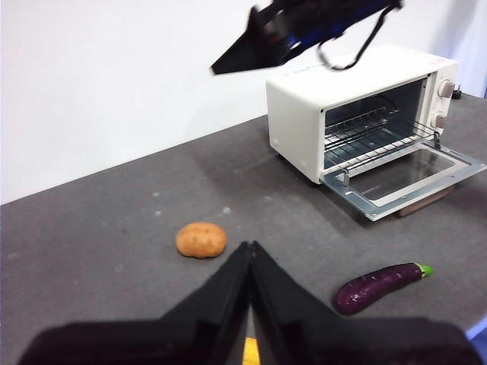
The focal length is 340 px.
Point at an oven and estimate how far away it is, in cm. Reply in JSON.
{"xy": [346, 80], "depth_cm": 69.4}
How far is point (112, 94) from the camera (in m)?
0.84
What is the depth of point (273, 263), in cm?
10.7
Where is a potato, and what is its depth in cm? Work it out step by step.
Pixel: (202, 240)
Edge pixels: (175, 240), (227, 240)
Size in the image = 227 - 175 = 52 px
True size ≈ 9.3 cm
Depth = focal length * true size / size in the image = 340 * 9.3 / 52 = 60.8 cm
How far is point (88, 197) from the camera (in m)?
0.81
